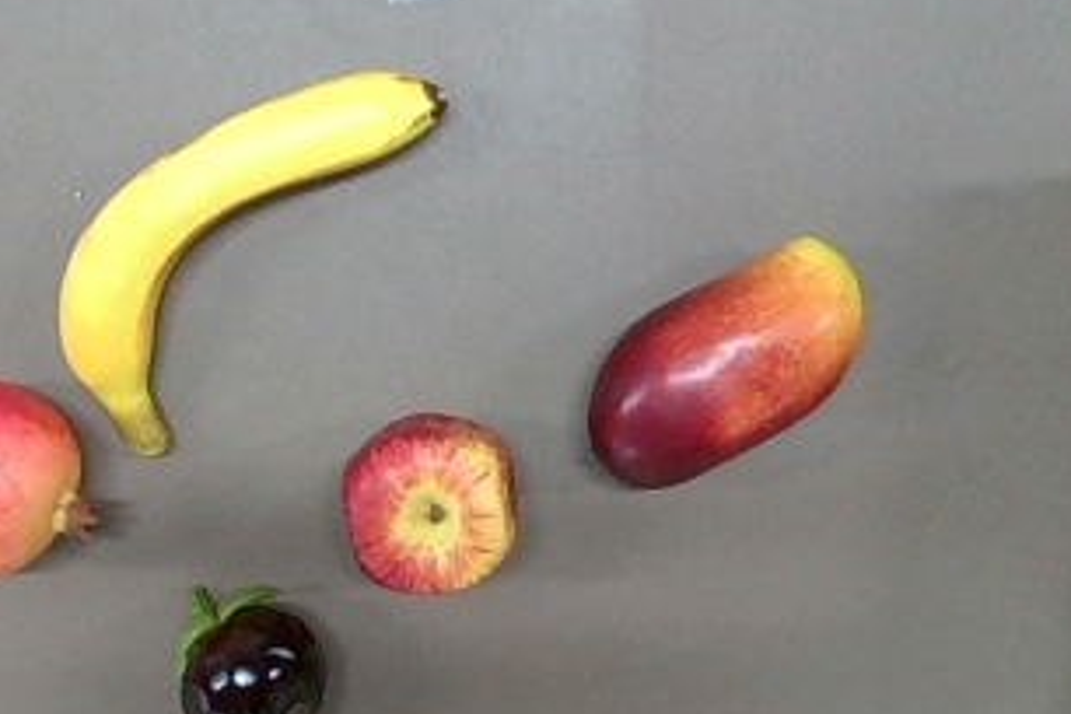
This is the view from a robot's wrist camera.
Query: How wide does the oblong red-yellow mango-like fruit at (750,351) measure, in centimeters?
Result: To grasp the oblong red-yellow mango-like fruit at (750,351), the gripper must open about 6cm.
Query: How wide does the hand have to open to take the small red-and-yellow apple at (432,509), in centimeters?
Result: The physical width of the small red-and-yellow apple at (432,509) comes out to 6cm.
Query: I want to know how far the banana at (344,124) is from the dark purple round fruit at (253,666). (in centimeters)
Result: The straight-line distance between the banana at (344,124) and the dark purple round fruit at (253,666) is 21cm.
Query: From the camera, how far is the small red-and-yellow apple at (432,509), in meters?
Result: The small red-and-yellow apple at (432,509) is at a depth of 0.51m.
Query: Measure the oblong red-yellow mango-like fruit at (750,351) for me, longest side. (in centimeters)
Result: Measured along its longest side, the oblong red-yellow mango-like fruit at (750,351) is about 12cm.
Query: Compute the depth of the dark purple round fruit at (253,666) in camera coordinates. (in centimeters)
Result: Measured from the camera, the dark purple round fruit at (253,666) is 53cm away.
